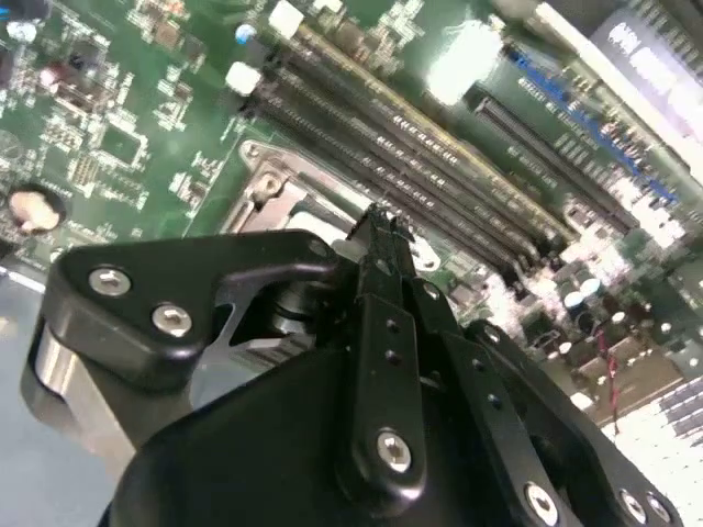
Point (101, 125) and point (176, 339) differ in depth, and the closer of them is point (176, 339).
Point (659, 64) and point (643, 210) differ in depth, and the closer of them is point (659, 64).
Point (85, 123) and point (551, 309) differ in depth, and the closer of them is point (85, 123).
